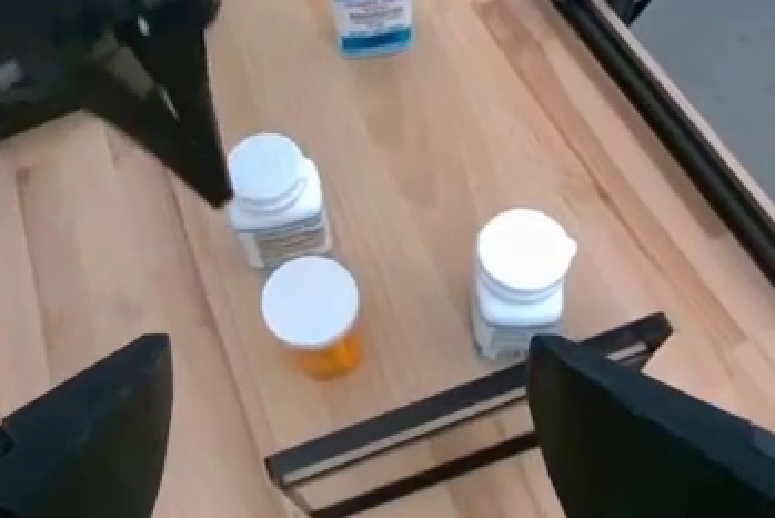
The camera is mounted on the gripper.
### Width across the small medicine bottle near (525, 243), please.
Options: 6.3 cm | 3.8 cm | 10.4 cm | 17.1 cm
3.8 cm

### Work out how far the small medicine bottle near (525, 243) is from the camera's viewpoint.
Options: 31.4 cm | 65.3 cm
31.4 cm

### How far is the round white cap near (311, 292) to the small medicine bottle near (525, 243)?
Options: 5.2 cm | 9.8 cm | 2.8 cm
9.8 cm

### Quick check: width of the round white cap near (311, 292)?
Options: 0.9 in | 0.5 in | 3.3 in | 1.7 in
1.7 in

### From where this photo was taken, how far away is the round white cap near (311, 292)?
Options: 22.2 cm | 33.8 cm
33.8 cm

